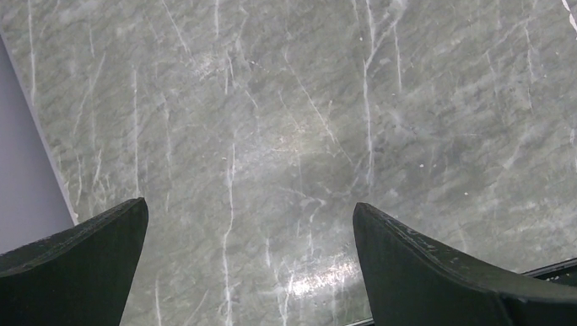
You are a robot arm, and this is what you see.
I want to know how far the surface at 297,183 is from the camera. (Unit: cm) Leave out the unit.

34.9

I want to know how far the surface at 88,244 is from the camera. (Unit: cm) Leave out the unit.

9.7

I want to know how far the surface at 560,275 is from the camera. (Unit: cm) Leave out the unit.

32.0

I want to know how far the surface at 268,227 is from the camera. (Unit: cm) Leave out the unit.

35.5

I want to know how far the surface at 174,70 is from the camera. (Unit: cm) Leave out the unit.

36.0

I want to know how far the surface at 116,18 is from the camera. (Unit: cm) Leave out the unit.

36.6

